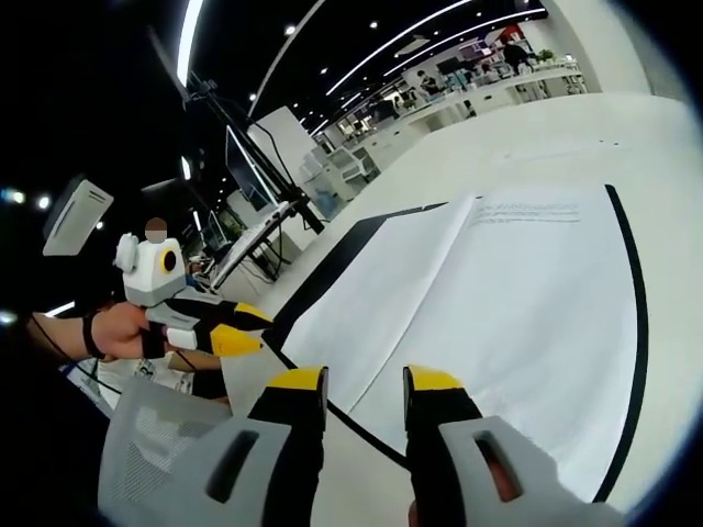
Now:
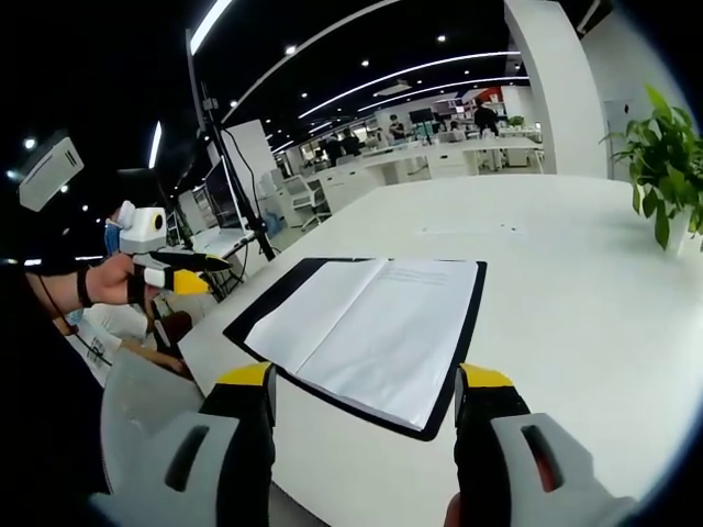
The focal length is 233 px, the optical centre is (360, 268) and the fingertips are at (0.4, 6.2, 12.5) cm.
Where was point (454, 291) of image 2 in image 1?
[597, 227]
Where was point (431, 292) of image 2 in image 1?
[564, 231]
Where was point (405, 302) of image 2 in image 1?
[527, 250]
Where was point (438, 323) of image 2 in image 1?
[598, 274]
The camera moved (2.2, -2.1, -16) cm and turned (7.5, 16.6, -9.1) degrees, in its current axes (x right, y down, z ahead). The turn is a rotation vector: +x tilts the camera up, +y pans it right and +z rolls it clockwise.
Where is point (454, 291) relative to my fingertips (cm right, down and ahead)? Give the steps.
Same point in image 1: (597, 227)
Lens distortion: too large to triangulate
Depth ≈ 33.9 cm
Right of the camera ≈ 14.5 cm
Down from the camera ≈ 3.5 cm
Offset = (right, down, depth) - fingertips = (14.5, 3.5, 33.9) - (0.4, 6.2, 12.5) = (14.1, -2.7, 21.4) cm
Between the fingers? no
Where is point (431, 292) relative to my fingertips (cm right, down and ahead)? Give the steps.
Same point in image 1: (564, 231)
Lens distortion: too large to triangulate
Depth ≈ 35.5 cm
Right of the camera ≈ 11.2 cm
Down from the camera ≈ 3.8 cm
Offset = (right, down, depth) - fingertips = (11.2, 3.8, 35.5) - (0.4, 6.2, 12.5) = (10.8, -2.4, 23.0) cm
Between the fingers? no
